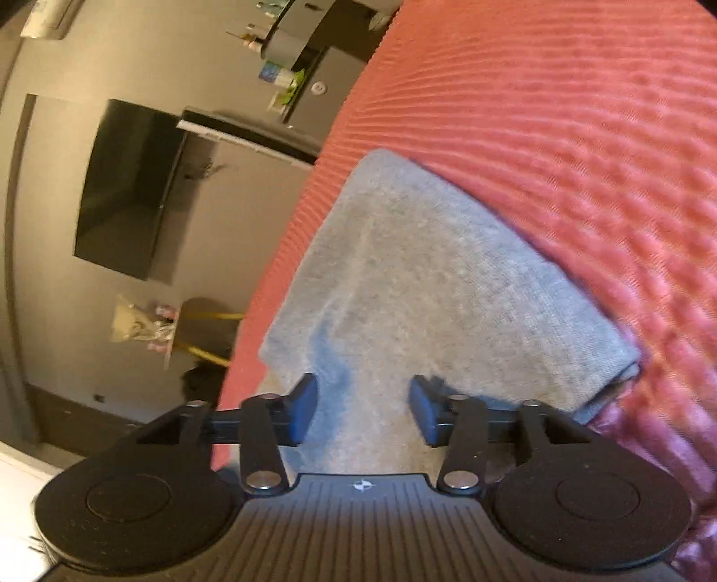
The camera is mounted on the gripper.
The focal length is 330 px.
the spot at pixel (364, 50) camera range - 1.157 metres.
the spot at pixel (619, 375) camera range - 0.090 metres.
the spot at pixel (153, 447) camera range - 0.061 metres.
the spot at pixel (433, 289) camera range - 0.157 metres.
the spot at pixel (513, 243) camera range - 0.136 metres.
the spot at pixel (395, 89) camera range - 0.333 metres.
